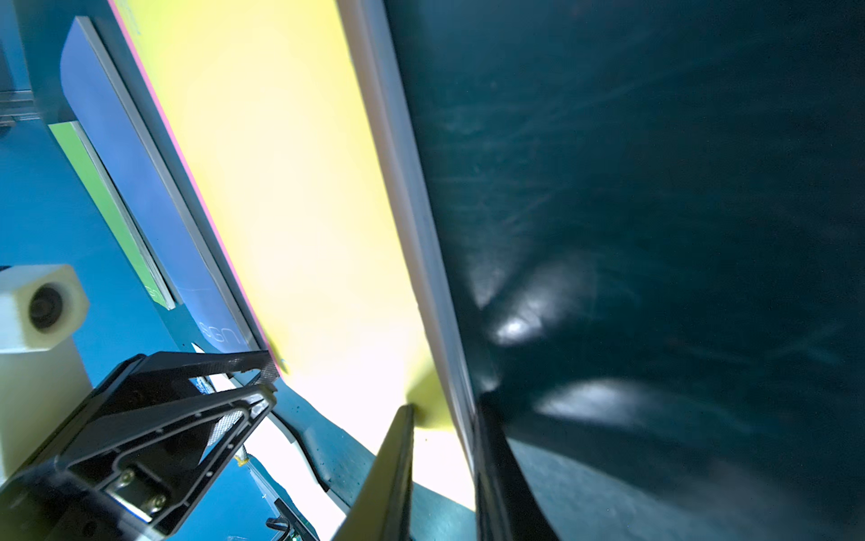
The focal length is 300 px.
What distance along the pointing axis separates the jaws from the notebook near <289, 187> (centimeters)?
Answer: 2.4 cm.
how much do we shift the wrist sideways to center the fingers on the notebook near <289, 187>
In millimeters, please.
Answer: Left by 41 mm.
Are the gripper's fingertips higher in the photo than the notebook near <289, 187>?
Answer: No.
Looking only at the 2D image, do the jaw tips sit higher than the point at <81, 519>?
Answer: Yes.
